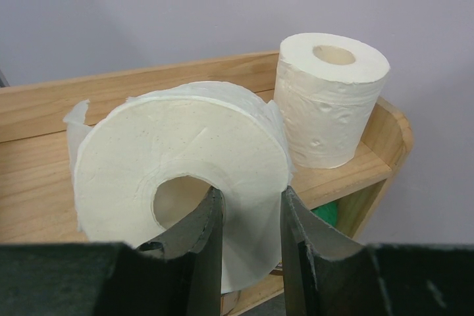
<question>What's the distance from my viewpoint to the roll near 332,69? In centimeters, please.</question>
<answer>~24.0 centimetres</answer>
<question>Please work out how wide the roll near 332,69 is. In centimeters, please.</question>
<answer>~9.0 centimetres</answer>
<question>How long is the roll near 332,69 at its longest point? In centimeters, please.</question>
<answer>~13.6 centimetres</answer>
